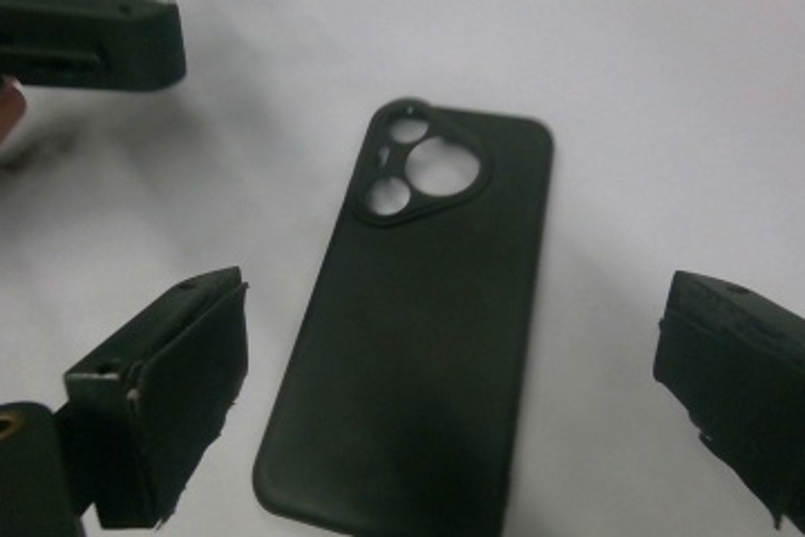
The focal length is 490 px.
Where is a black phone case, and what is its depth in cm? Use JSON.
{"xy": [383, 464], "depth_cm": 14.6}
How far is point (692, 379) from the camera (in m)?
0.079
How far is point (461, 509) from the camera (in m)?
0.138
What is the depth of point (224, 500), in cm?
15.5
